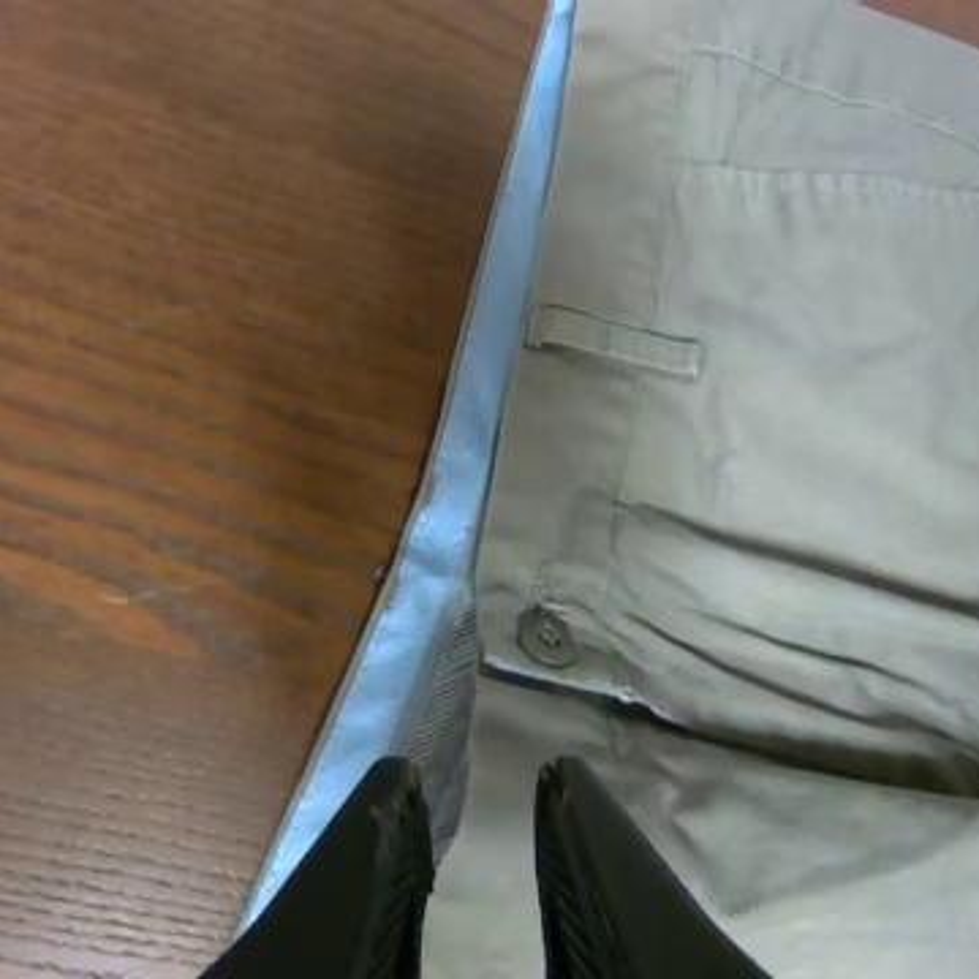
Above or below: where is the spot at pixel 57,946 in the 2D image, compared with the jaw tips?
below
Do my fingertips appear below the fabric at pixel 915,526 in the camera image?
yes
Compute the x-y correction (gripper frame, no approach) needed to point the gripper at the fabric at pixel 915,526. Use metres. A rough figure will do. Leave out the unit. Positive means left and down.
-0.13, 0.06
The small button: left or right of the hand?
right
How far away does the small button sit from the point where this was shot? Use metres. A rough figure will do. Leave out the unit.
0.24
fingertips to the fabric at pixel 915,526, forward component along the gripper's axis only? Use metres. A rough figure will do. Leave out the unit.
0.17
